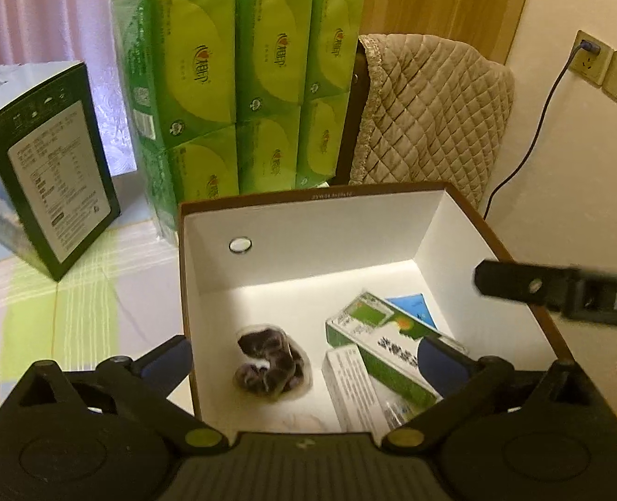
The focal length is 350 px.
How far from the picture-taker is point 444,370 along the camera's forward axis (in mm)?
108

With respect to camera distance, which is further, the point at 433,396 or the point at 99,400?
the point at 433,396

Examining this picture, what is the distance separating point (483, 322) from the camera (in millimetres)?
283

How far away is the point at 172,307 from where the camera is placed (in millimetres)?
316

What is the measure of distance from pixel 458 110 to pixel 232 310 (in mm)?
523

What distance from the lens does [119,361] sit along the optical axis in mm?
88

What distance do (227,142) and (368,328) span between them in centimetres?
21.2

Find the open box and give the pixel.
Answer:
(203, 263)

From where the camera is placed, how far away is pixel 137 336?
0.289 meters

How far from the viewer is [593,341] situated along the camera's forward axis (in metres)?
0.546

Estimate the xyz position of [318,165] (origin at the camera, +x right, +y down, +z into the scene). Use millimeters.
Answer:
(13, -111, 440)

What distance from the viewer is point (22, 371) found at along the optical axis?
0.234 m

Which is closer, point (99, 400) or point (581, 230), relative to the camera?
point (99, 400)

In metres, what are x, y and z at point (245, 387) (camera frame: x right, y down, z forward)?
(-0.047, 0.103, 0.244)

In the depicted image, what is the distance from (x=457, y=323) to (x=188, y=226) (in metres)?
0.268

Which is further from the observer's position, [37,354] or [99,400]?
[37,354]

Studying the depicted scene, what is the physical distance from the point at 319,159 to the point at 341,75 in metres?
0.114

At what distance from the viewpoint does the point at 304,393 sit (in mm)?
275
